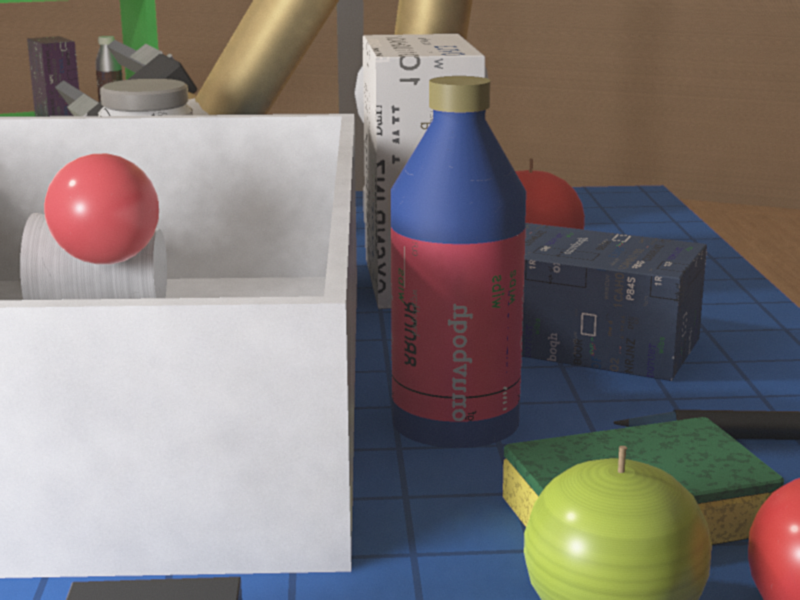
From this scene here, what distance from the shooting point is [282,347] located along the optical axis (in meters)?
0.478

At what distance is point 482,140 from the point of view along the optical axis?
591 mm

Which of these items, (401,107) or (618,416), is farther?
(401,107)

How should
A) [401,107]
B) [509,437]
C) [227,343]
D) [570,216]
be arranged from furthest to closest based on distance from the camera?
[570,216] → [401,107] → [509,437] → [227,343]

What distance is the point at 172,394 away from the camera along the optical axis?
0.484 metres

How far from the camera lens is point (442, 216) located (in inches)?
22.98

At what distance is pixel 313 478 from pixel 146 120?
1.374ft

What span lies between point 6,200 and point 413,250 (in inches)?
15.22

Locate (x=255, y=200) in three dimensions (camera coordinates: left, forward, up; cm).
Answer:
(10.2, 86.0, 7.1)

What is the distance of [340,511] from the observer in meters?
0.503

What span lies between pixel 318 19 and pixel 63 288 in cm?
34.5

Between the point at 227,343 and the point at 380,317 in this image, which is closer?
the point at 227,343

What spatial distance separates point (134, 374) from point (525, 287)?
306 mm

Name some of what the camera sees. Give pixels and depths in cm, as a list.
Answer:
- bottle [457, 277]: 59.2 cm

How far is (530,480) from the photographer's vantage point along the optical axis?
0.532 metres

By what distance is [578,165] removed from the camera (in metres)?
3.973

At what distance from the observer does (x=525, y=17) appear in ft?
12.750

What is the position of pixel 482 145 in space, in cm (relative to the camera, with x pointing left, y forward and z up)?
(-4.0, 59.0, 7.5)
